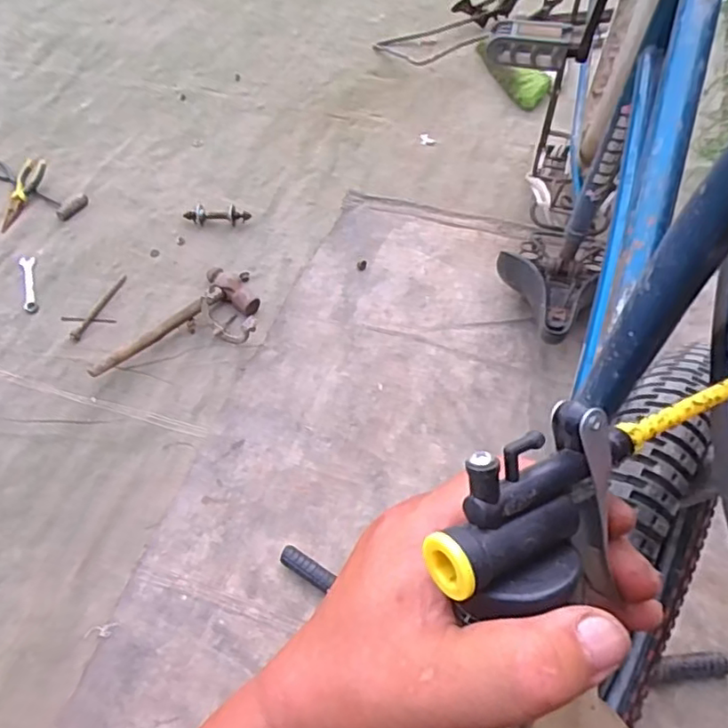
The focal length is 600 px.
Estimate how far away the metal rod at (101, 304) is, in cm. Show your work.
Edge pixels: (127, 278), (71, 340)
Physical span across the line of sight: about 15.7 cm
Span in pixels = sqrt((127 - 71)^2 + (340 - 278)^2) = 84 px
Depth = focal length * physical span / span in pixels = 600 * 15.7 / 84 = 112.1 cm
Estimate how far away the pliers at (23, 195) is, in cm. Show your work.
Edge pixels: (39, 158), (1, 232)
Physical span across the line of sight: about 17.4 cm
Span in pixels = sqrt((39 - 1)^2 + (232 - 158)^2) = 83 px
Depth = focal length * physical span / span in pixels = 600 * 17.4 / 83 = 125.8 cm
